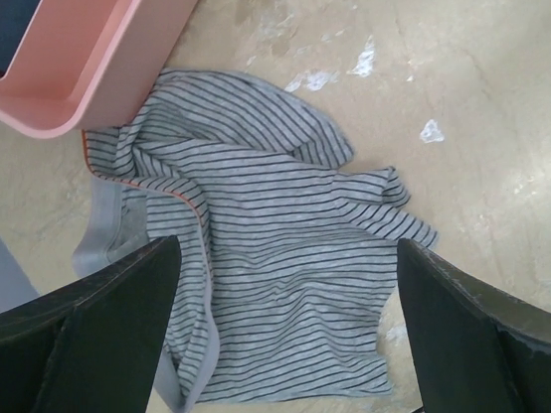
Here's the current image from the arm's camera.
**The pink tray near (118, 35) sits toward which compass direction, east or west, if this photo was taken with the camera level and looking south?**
East

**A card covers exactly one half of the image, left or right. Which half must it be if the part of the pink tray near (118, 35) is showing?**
Right

